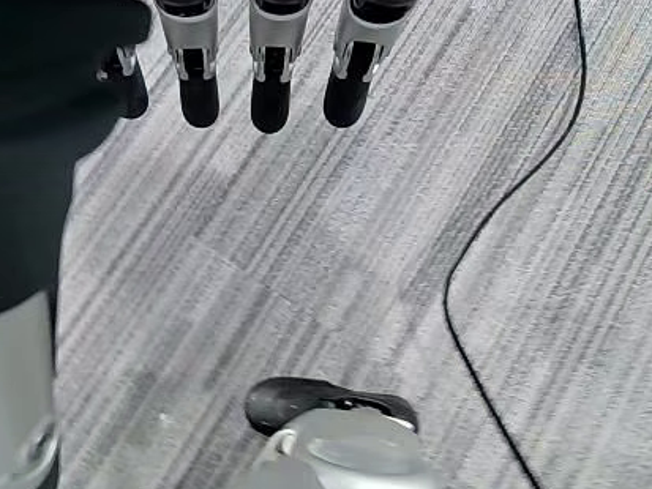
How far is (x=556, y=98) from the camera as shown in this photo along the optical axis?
26.92 inches

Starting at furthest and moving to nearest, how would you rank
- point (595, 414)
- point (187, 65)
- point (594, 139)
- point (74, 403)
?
point (594, 139), point (595, 414), point (74, 403), point (187, 65)

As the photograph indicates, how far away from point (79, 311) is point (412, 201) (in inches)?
16.88

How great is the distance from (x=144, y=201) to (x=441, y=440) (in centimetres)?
44.2

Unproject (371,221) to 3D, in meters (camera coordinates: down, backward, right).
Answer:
(-0.029, -0.626, 0.054)

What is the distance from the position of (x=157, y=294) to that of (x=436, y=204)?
35.8 centimetres

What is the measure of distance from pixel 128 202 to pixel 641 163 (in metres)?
0.638

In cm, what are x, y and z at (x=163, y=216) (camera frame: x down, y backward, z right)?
(-3.4, -59.6, -20.2)

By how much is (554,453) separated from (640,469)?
0.092 metres

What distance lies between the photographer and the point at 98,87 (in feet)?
0.159

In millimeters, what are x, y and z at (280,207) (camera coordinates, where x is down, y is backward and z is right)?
(-46, -615, -57)

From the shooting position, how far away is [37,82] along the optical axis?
0.041 metres

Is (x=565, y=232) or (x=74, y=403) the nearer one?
(x=74, y=403)

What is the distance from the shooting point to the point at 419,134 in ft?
2.140

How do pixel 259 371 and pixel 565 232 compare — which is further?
pixel 565 232

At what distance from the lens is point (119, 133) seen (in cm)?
60.6

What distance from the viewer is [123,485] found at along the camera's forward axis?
0.550 metres

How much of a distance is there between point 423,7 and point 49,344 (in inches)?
28.70

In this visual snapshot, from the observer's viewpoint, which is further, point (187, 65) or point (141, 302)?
point (141, 302)

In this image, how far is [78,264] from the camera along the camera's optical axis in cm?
57.7

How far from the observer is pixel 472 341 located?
0.618m

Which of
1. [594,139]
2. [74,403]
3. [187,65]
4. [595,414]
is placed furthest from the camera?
[594,139]

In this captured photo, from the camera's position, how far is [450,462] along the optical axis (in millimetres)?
592
